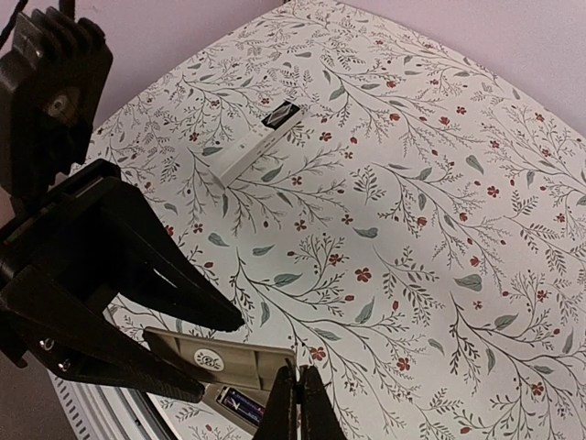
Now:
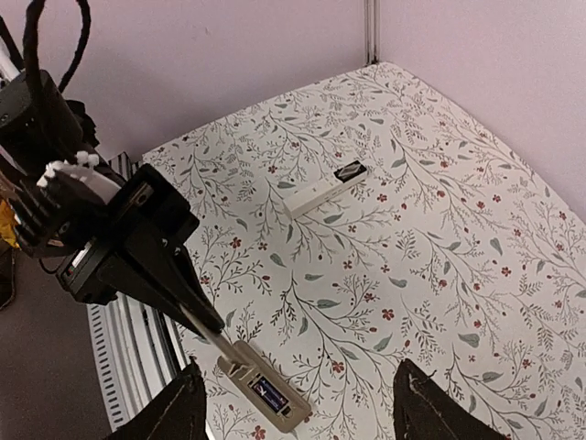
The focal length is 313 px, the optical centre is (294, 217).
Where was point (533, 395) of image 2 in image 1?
[557, 331]
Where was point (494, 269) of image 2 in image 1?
[479, 191]
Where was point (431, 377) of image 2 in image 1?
[434, 339]
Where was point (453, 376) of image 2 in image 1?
[460, 331]
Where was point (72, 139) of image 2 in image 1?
moved
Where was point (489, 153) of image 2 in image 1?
[440, 63]
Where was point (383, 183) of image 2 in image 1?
[323, 120]
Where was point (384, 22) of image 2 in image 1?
out of view
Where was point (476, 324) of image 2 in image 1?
[473, 261]
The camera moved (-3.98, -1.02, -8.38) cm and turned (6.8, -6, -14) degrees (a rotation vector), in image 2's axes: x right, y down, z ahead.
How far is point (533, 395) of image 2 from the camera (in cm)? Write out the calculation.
Match in image 1: (557, 331)
Lens distortion: too large to triangulate
Depth by eye ≈ 28.2 cm
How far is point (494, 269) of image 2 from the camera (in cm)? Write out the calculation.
Match in image 1: (479, 191)
Lens distortion: too large to triangulate
Depth by eye ≈ 39.8 cm
